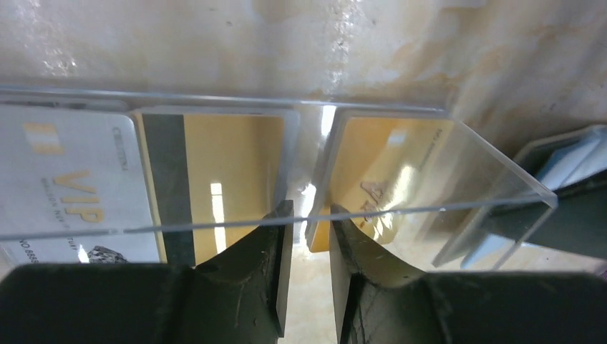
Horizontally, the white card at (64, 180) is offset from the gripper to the left.
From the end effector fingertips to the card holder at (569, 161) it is 0.154 m.
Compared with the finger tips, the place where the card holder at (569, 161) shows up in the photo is higher.
